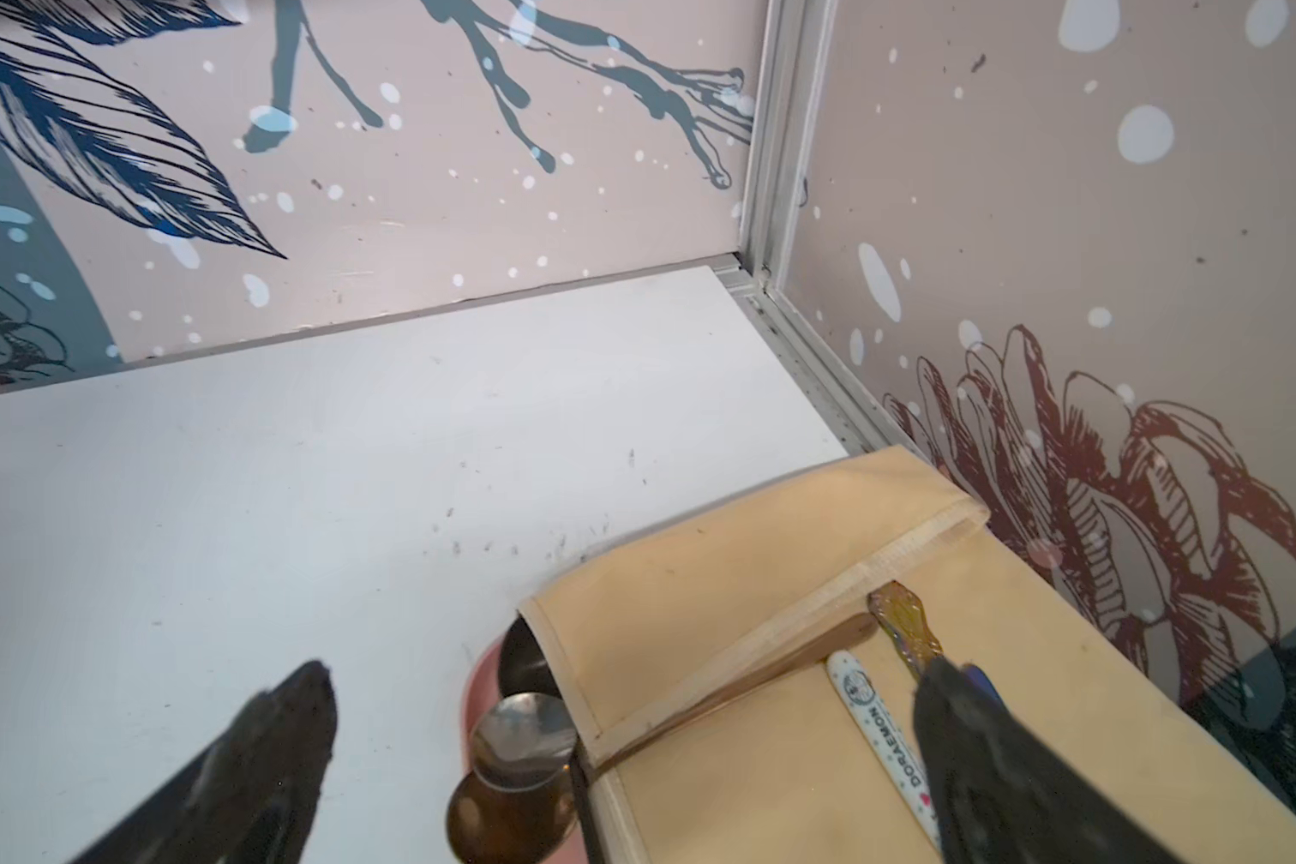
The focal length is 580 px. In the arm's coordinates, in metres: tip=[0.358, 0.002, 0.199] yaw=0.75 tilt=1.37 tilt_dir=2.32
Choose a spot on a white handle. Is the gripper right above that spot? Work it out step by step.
White handle: pixel (882, 729)
Going straight down, the gripper lands: below the picture
Gap right in the picture ≈ 0.117 m
Gap up in the picture ≈ 0.062 m
Picture right, in the arm's axes = (cos(yaw), sin(yaw)) = (cos(0.75), sin(0.75)) = (0.732, 0.682)
Picture up, in the arm's axes = (-sin(yaw), cos(yaw)) = (-0.682, 0.732)
Move = gap right × picture right + gap up × picture up = 0.117 × (0.732, 0.682) + 0.062 × (-0.682, 0.732) = (0.043, 0.125) m
Target = tip + move = (0.358, 0.002) + (0.043, 0.125) = (0.401, 0.127) m
Length of the move = √(0.043² + 0.125²) = 0.132 m
Lined up (within 0.02 m)? 0.132 ≥ 0.02, so no
